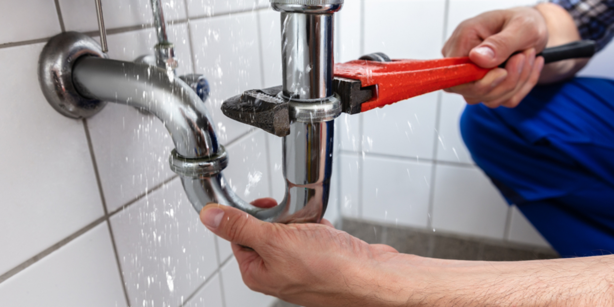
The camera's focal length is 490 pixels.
Q1. Need to know the nearer one: the chrome slip nut at x=314, y=109 or the white wall tile at x=228, y=64.
A1. The chrome slip nut

Q2. What does the chrome slip nut at x=314, y=109 measure lengthwise? Use m.
A2. 0.037 m

Q3. Could you tell me how long the white wall tile at x=228, y=64 is in the real world? Use m.
A3. 0.136 m

